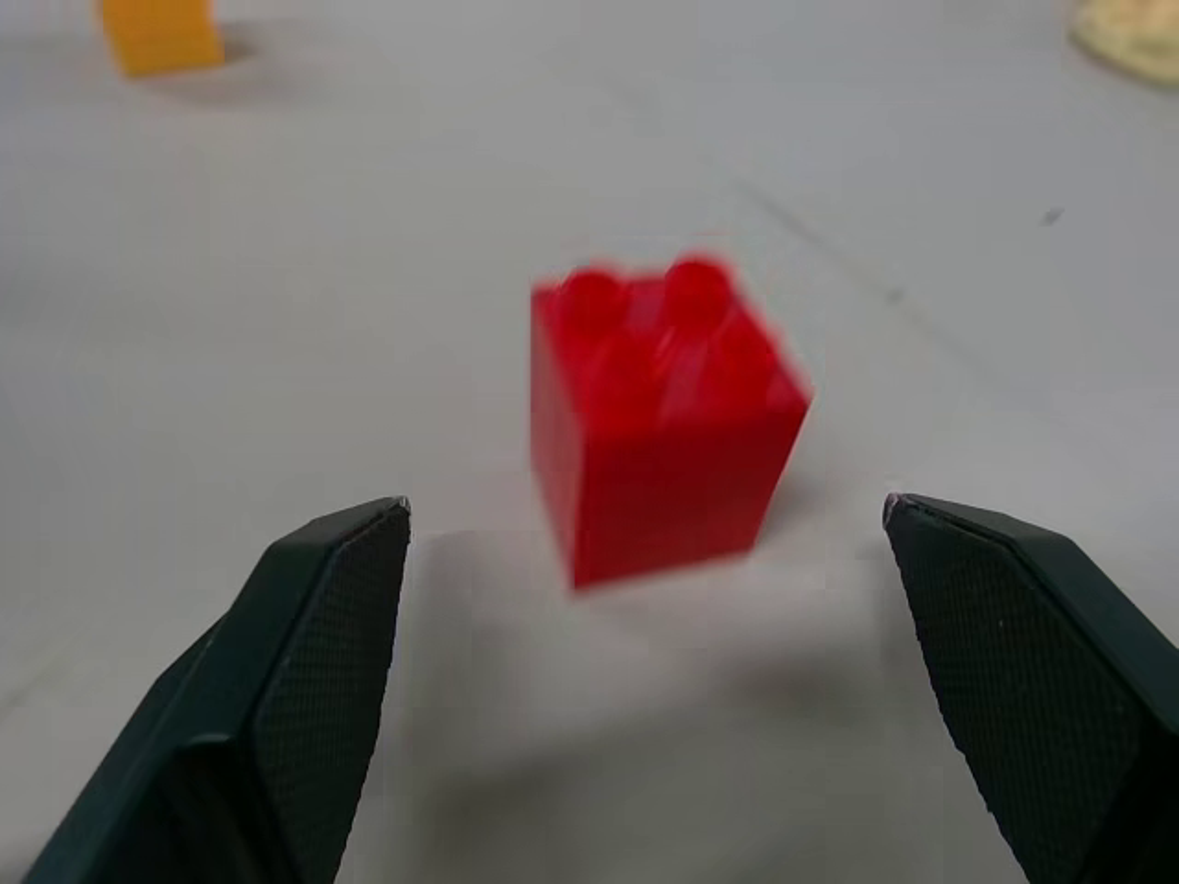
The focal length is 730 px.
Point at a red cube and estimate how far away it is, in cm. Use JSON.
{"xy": [664, 418], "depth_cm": 8.8}
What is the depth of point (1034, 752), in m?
0.070
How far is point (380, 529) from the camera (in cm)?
8.7
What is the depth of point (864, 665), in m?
0.103
